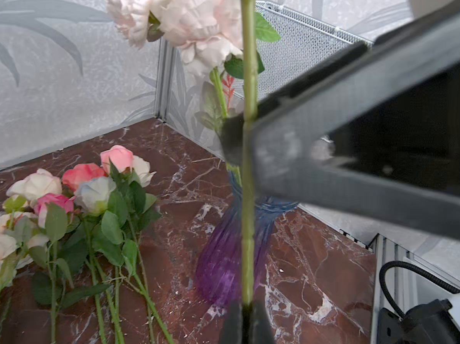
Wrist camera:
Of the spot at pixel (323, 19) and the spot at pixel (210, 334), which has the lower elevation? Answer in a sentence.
It's the spot at pixel (210, 334).
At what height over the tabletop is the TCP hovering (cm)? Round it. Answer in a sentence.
The drop is 31cm.
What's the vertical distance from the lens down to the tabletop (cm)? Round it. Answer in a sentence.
The camera is at 40cm.
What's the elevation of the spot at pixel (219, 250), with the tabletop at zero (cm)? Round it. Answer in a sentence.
Its height is 10cm.
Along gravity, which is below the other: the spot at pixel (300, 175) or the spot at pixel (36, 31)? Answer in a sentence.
It's the spot at pixel (36, 31).
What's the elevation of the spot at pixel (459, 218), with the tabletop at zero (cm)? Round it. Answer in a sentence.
Its height is 37cm.
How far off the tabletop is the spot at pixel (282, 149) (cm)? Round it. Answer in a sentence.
It's 38cm up.
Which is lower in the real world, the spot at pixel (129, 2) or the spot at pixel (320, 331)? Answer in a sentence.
The spot at pixel (320, 331) is lower.
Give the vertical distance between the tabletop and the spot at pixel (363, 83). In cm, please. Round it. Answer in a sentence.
It's 39cm up.
